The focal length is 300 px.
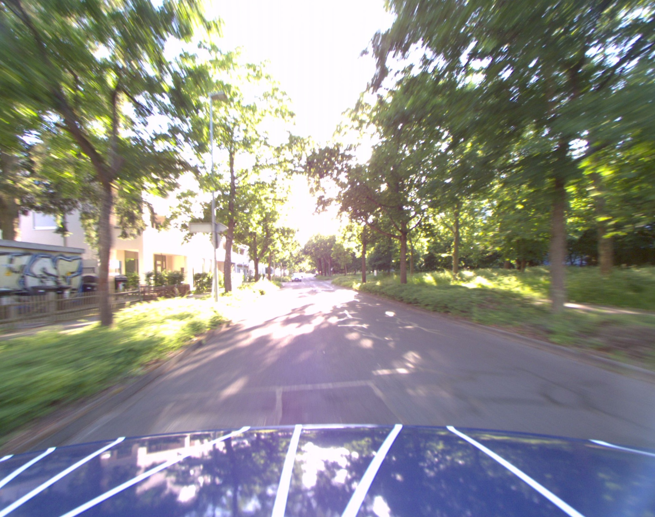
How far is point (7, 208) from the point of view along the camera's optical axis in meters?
13.1

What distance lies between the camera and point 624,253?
27156 millimetres

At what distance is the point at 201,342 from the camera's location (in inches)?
262

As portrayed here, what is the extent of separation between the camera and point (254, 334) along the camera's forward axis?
8239 mm

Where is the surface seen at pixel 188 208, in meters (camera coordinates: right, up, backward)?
(-8.82, 3.19, -18.09)

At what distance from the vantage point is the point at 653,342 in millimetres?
5100

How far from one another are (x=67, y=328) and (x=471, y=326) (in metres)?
11.8

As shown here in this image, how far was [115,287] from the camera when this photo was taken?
15.6m

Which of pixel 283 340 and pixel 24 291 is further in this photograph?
pixel 24 291

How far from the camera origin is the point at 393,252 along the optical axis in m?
41.1

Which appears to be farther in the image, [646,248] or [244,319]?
[646,248]

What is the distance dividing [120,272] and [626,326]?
948 inches

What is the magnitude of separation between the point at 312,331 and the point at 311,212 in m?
13.8

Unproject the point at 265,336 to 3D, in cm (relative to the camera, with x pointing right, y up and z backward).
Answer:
(-170, -213, -779)

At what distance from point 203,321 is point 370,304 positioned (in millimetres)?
9080

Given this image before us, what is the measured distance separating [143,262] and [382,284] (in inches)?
718

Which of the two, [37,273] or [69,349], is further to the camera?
[37,273]

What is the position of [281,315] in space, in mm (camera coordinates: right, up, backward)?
(-1941, -2338, -11873)

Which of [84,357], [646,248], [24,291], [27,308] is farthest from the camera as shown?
[646,248]

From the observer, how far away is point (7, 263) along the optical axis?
963 cm

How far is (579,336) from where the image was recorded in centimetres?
637

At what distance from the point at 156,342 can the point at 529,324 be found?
8.74 meters

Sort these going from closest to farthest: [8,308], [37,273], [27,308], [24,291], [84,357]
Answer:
[84,357]
[8,308]
[27,308]
[24,291]
[37,273]
